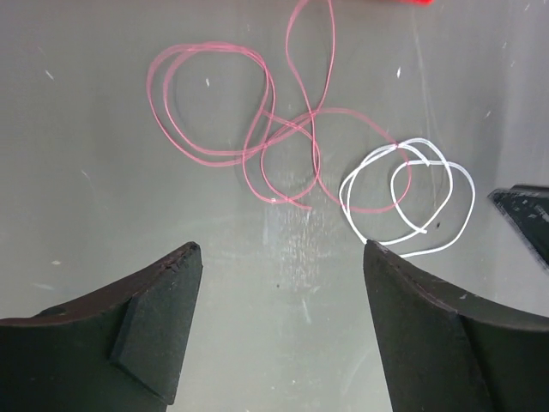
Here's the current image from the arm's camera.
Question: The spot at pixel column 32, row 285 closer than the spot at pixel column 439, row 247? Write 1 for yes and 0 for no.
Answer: 1

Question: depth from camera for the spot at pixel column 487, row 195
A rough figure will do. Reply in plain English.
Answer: The spot at pixel column 487, row 195 sits about 356mm away.

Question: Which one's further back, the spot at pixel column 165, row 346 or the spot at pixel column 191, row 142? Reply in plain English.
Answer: The spot at pixel column 191, row 142 is farther.

